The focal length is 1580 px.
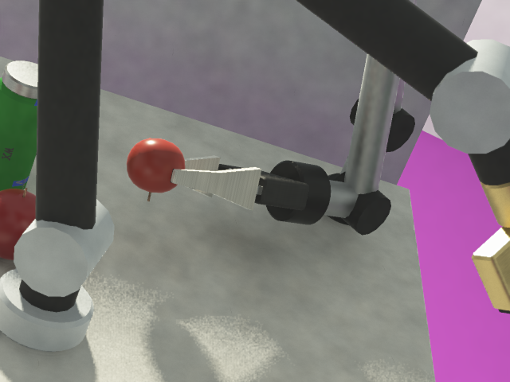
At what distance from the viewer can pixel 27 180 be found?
5.550 feet

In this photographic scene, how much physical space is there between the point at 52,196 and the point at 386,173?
0.804m

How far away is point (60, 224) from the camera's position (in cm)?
142.8

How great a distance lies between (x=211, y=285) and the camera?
5.496ft

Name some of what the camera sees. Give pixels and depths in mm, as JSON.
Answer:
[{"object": "jar", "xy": [17, 123], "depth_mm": 1630}]

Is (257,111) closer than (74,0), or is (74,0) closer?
(74,0)

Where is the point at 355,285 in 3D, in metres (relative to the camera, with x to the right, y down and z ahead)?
(0.112, 0.106, 1.778)

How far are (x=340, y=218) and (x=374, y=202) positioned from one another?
0.105 m

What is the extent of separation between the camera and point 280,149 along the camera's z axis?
6.555 feet

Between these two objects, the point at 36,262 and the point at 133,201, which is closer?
the point at 36,262

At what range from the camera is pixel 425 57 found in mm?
1266

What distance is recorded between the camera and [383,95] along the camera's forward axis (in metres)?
1.740

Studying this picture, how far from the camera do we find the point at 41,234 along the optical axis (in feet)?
4.675

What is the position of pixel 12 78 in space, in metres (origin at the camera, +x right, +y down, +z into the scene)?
(-0.247, -0.115, 1.615)

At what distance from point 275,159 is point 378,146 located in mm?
231

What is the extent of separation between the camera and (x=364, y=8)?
49.78 inches

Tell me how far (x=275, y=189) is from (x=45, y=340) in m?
0.332

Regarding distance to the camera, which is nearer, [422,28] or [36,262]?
[422,28]
